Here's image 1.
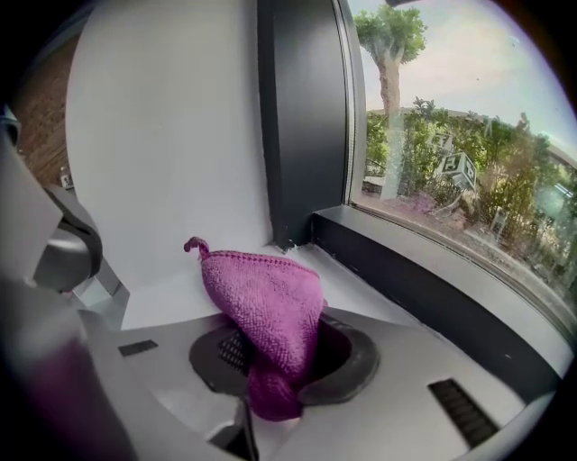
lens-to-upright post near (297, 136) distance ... 13 cm
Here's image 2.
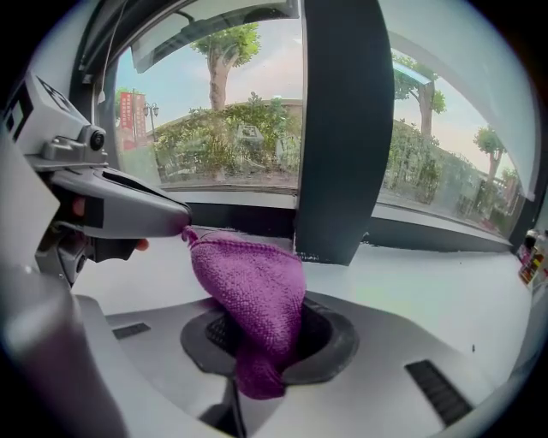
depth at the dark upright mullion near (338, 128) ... 9 cm
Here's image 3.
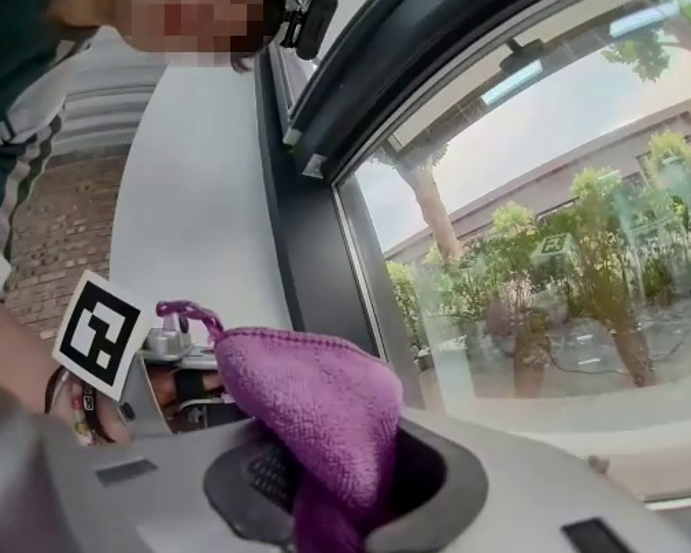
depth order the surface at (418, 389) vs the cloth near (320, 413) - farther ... The surface at (418, 389)
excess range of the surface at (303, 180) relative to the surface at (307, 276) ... 6 cm
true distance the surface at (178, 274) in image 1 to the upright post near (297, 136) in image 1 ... 24 cm
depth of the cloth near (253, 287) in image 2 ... 7 cm
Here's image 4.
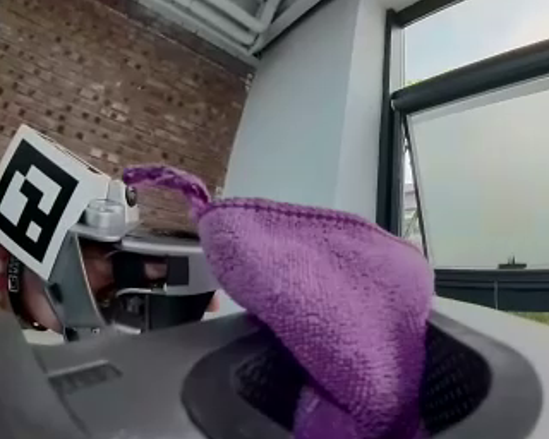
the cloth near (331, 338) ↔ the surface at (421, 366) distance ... 3 cm
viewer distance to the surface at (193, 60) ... 166 cm
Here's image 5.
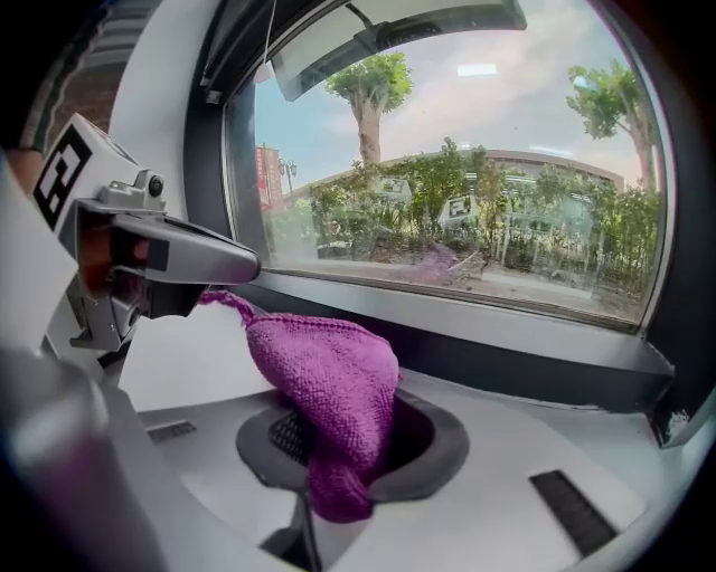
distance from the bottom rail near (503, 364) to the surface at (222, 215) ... 67 cm
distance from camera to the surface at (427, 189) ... 17 cm
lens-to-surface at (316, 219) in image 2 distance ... 13 cm
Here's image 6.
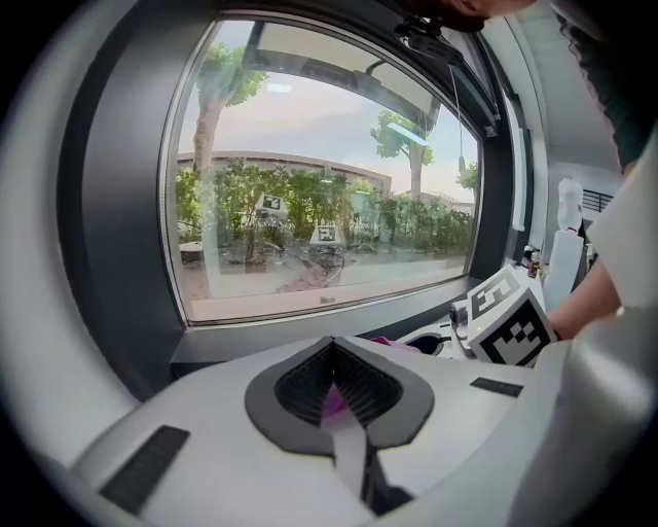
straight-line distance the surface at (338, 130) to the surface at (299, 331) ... 33 cm
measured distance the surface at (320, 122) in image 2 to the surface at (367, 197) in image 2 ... 8 cm
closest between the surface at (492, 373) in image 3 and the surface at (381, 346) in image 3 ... The surface at (492, 373) in image 3
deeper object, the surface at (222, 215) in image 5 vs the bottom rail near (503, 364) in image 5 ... The surface at (222, 215) in image 5
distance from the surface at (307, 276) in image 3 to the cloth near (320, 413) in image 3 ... 25 cm
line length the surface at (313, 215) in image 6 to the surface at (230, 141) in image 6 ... 17 cm
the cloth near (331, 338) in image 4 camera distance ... 7 cm
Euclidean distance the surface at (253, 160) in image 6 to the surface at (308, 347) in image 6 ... 24 cm
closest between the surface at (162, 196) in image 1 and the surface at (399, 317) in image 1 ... The surface at (399, 317) in image 1
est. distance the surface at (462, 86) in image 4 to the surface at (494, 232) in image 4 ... 62 cm
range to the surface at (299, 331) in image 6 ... 22 cm
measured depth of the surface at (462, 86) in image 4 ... 73 cm
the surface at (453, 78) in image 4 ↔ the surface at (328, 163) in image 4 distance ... 63 cm
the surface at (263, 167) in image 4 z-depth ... 138 cm
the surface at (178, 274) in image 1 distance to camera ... 17 cm
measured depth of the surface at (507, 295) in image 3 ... 21 cm
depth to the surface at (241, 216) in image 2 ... 20 cm
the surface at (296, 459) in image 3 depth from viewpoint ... 6 cm
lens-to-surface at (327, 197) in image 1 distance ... 20 cm
